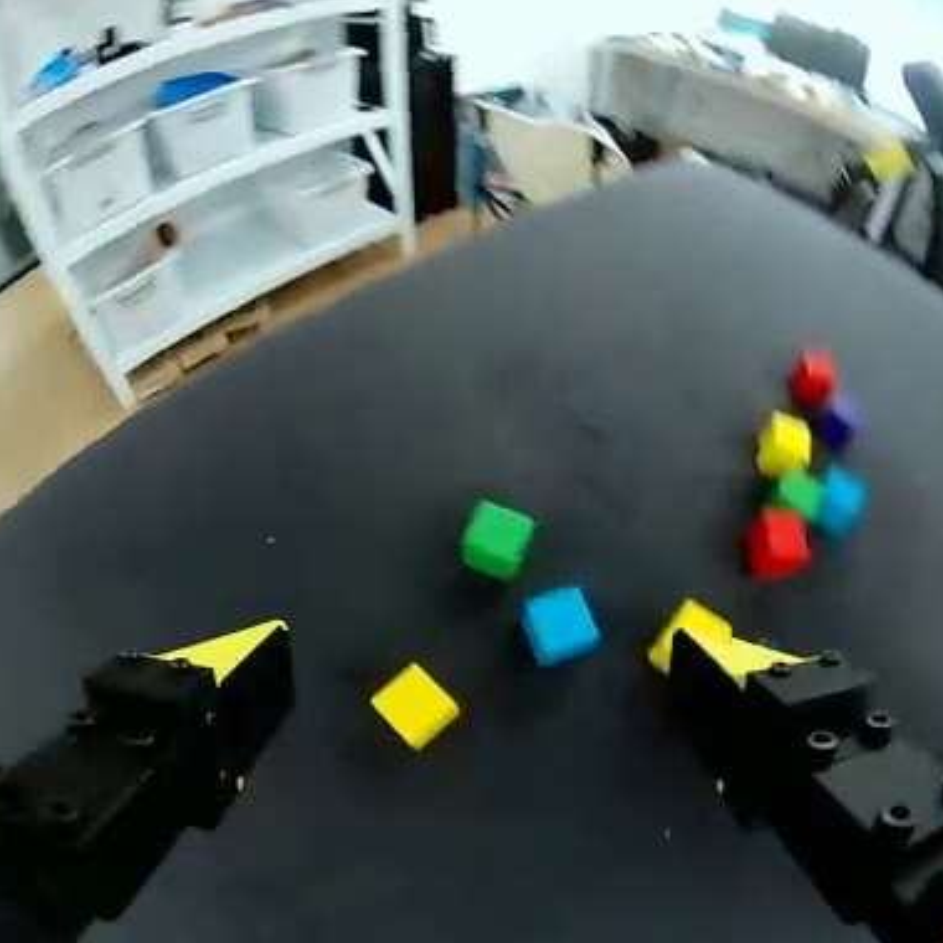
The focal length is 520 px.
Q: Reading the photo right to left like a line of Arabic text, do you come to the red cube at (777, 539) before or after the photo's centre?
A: Before
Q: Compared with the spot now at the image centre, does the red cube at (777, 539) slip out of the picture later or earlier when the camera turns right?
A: Later
